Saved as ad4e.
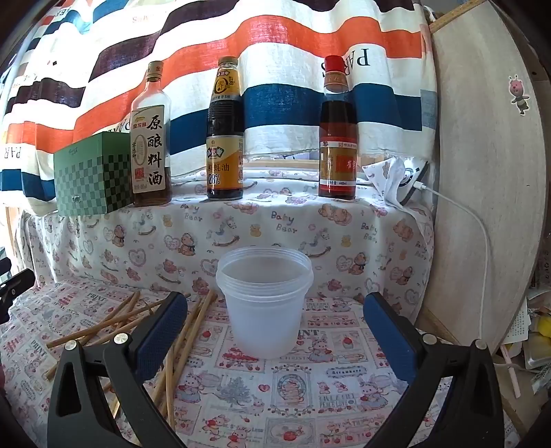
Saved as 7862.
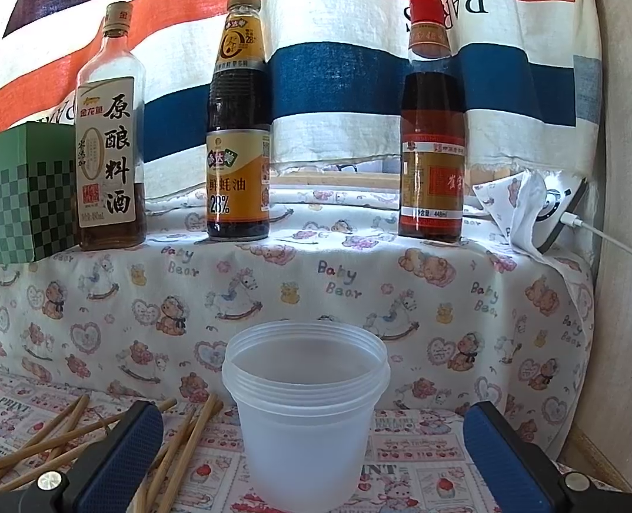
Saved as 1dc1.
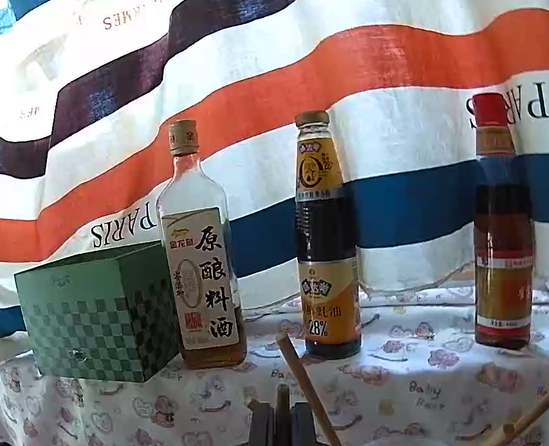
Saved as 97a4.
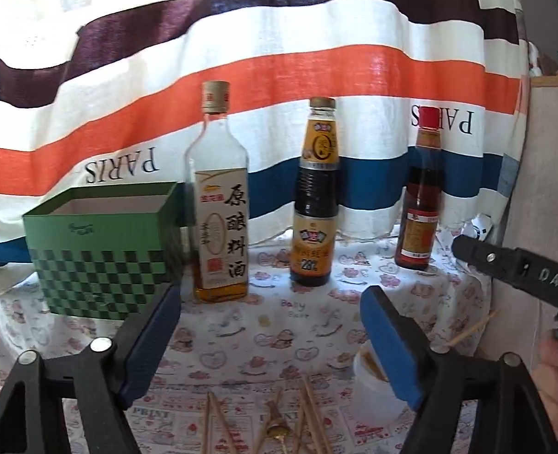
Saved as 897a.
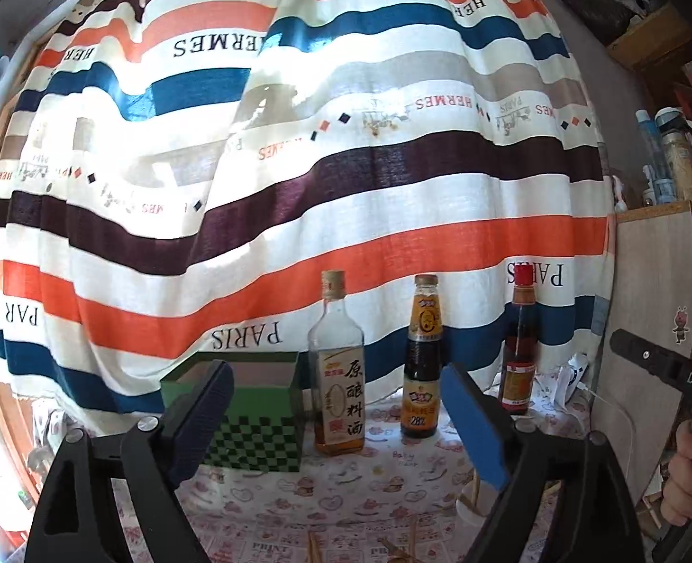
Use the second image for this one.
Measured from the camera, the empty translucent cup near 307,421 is 16.3 cm away.
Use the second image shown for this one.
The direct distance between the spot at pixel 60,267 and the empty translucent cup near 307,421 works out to 28.0 cm.
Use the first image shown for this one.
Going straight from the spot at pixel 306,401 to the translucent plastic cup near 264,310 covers 9.9 cm.
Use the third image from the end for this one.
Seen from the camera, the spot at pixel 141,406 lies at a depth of 38.8 cm.
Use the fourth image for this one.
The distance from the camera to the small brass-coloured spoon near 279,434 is 28.8 cm.
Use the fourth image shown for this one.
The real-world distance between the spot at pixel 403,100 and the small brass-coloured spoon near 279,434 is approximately 45.9 cm.
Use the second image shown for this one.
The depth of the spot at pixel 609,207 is 25.2 cm.
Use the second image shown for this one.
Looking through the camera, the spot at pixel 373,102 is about 30.6 cm away.
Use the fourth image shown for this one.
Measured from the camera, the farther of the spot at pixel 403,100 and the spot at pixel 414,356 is the spot at pixel 403,100.
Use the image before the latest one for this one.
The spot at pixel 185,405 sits 32.2 cm from the camera.
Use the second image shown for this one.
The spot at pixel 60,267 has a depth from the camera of 28.4 cm.
